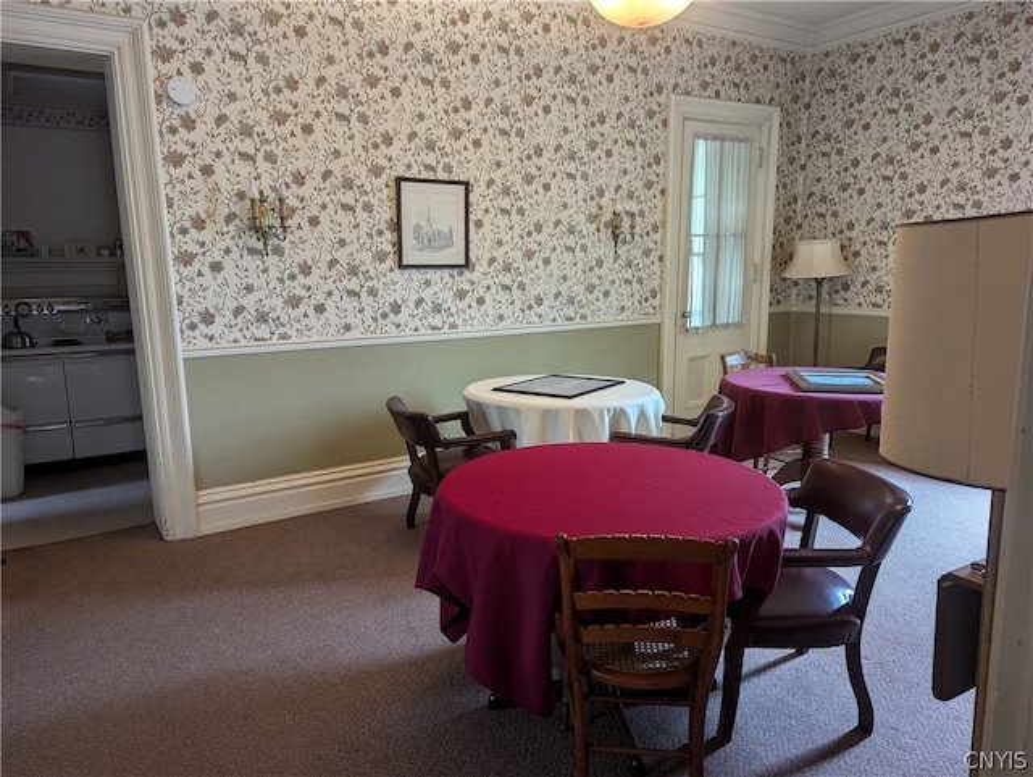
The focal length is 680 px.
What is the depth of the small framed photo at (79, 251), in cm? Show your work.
Edges: (63, 249), (96, 251)
Real size: about 26.1 cm
Size in the image = sqrt((96 - 63)^2 + (251 - 249)^2) = 33 px
Depth = focal length * real size / size in the image = 680 * 26.1 / 33 = 537.8 cm
